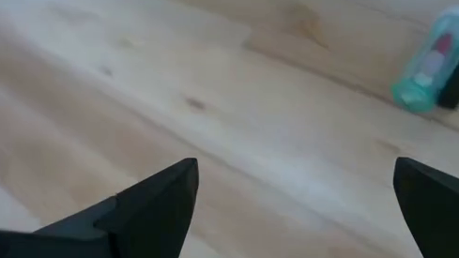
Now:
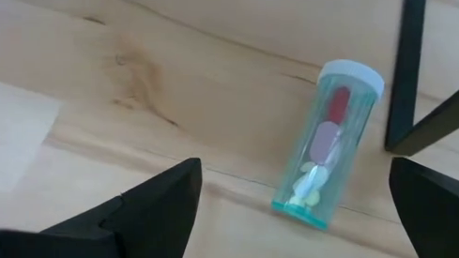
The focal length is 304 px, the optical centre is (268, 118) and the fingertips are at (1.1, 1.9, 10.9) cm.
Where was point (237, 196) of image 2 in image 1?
[365, 89]
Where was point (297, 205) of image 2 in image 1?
[419, 84]
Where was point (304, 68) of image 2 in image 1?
[417, 24]
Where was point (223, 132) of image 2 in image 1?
[358, 54]
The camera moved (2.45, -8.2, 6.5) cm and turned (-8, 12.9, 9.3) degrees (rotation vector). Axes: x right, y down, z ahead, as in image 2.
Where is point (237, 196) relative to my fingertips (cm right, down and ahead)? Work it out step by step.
Same point in image 1: (365, 89)
Lens distortion: small
With the camera's turn undone = (365, 89) rotated by (8, -12.9, -9.3) degrees = (286, 38)
Parallax in y = 38 − 196 = -158 px
Pixels from centre = 38 − 118 = -80 px
Depth = (focal length × move down − pixels from centre × move ahead) / parallax = (304 × (-8.2) − (-80) × 6.5) / (-158) = (-2492.8 − (-520)) / (-158) = -1972.8 / (-158) = 12.5 cm
Right of the camera = (x − centre x) × depth / focal length = (237 − 268) × 12.5 / 304 = -1.3 cm
Down from the camera = (y − centre y) × depth / focal length = (196 − 118) × 12.5 / 304 = 3.2 cm
From the fingertips = (right, down, depth) − fingertips = (-1.3, 3.2, 12.5) − (1.1, 1.9, 10.9) = (-2.4, 1.3, 1.6) cm
If I closed now, would that point be between the fingertips? no
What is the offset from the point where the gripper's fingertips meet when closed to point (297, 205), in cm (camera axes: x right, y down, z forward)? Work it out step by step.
Same point in image 1: (419, 84)
Lens distortion: small
With the camera's turn undone = (419, 84) rotated by (8, -12.9, -9.3) degrees = (334, 27)
Parallax in y = 27 − 205 = -178 px
Pixels from centre = 27 − 118 = -91 px
Depth = (focal length × move down − pixels from centre × move ahead) / parallax = (304 × (-8.2) − (-91) × 6.5) / (-178) = (-2492.8 − (-591.5)) / (-178) = -1901.3 / (-178) = 10.7 cm
Right of the camera = (x − centre x) × depth / focal length = (297 − 268) × 10.7 / 304 = 1.0 cm
Down from the camera = (y − centre y) × depth / focal length = (205 − 118) × 10.7 / 304 = 3.1 cm
From the fingertips = (right, down, depth) − fingertips = (1.0, 3.1, 10.7) − (1.1, 1.9, 10.9) = (-0.1, 1.2, -0.2) cm
If I closed now, would that point be between the fingertips? maybe
